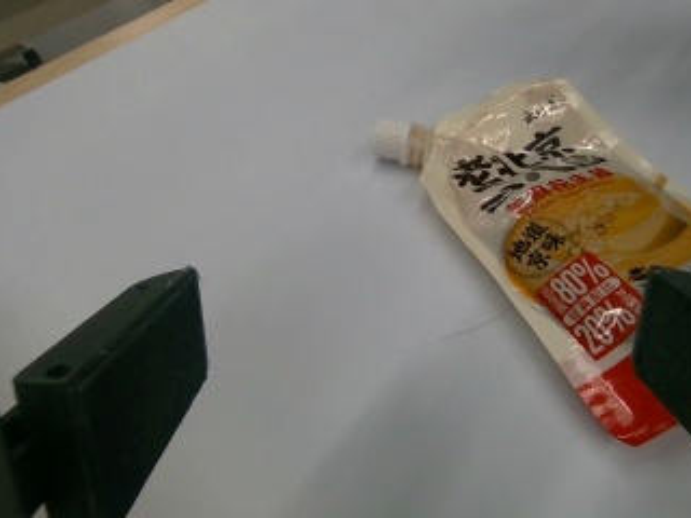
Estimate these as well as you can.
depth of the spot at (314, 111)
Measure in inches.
10.3 in.

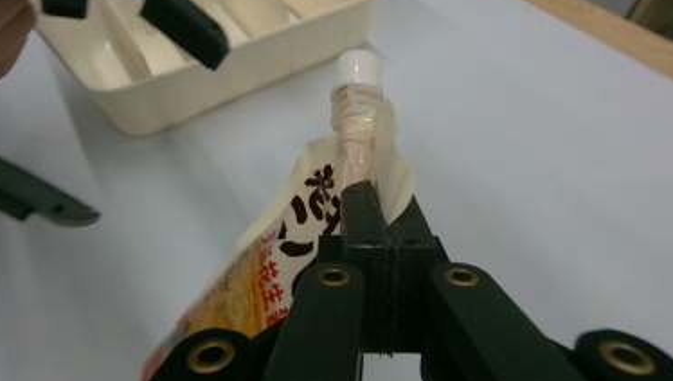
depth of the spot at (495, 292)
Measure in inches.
2.6 in.

